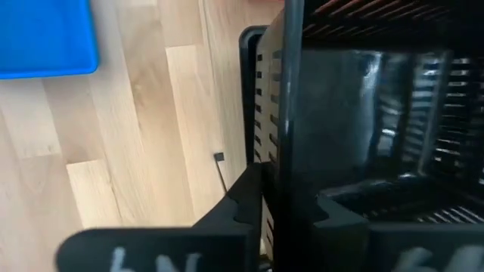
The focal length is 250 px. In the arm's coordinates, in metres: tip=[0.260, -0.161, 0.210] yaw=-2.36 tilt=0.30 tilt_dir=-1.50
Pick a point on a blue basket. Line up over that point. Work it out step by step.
Blue basket: pixel (48, 36)
Spot straight below the gripper: (216, 129)
Error right in the image ≈ -0.185 m
Error up in the image ≈ 0.107 m
Image right, in the arm's axes = (cos(yaw), sin(yaw)) = (cos(-2.36), sin(-2.36)) = (-0.710, -0.704)
Image up, in the arm's axes = (-sin(yaw), cos(yaw)) = (0.704, -0.710)
Move = error right · image right + error up · image up = -0.185 · (-0.710, -0.704) + 0.107 · (0.704, -0.710) = (0.207, 0.054) m
Target = tip + move = (0.260, -0.161) + (0.207, 0.054) = (0.467, -0.107) m
Length of the move = √(0.207² + 0.054²) = 0.214 m
Lined up to begin with (within 0.02 m)? 0.214 ≥ 0.02, so no
